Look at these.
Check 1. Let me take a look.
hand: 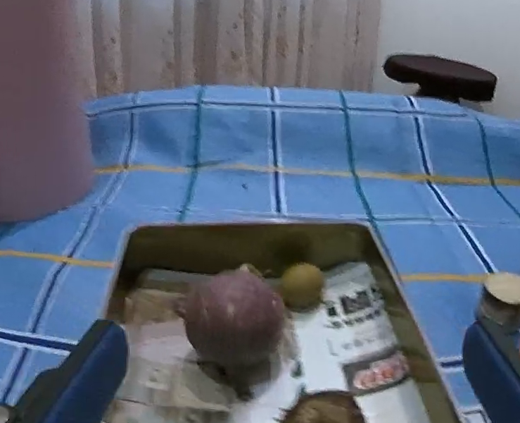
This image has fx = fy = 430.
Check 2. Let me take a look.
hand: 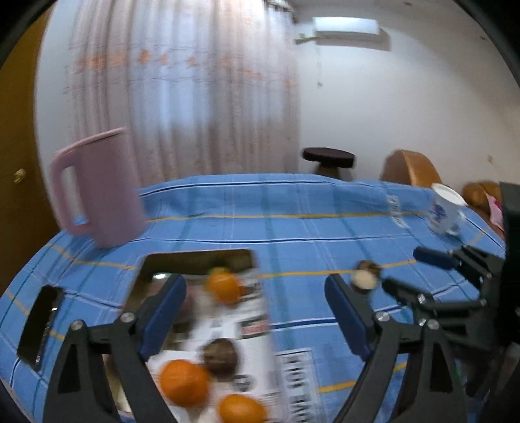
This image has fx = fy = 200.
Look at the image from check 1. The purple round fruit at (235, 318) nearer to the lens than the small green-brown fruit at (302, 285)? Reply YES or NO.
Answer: YES
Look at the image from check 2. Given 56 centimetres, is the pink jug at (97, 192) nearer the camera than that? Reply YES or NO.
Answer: YES
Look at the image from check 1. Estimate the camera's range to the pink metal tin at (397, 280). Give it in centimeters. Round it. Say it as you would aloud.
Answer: twenty-one centimetres
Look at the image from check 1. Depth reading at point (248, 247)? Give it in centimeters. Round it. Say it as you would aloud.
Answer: twenty-seven centimetres
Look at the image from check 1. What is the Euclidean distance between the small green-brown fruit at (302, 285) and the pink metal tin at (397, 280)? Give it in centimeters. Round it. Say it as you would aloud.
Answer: six centimetres
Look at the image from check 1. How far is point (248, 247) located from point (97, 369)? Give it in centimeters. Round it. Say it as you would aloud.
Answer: eighteen centimetres
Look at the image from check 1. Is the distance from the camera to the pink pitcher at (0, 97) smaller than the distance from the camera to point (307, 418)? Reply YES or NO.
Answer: NO
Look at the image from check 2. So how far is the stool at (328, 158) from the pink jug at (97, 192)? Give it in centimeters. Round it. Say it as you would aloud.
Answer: two hundred one centimetres
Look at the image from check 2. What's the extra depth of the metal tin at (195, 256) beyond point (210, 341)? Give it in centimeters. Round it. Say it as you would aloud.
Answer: eight centimetres
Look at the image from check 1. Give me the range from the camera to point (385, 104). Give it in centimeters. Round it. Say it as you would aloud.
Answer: forty-five centimetres
